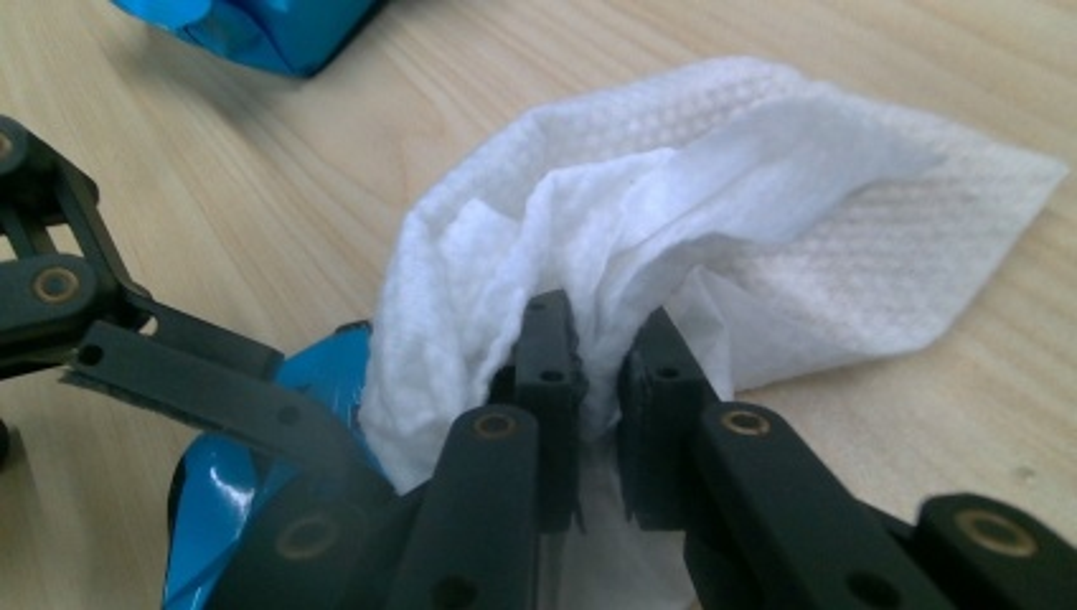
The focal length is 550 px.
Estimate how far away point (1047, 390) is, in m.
0.093
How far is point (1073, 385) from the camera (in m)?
0.092
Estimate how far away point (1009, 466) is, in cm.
9.0
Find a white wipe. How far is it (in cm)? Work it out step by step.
Pixel: (753, 199)
Endpoints: (652, 78), (739, 387)
Size in the image = √((739 - 652)² + (387 - 78)²) = 321 px
True size ≈ 5.7 cm
Distance = focal length × true size / size in the image = 550 × 5.7 / 321 = 9.8 cm
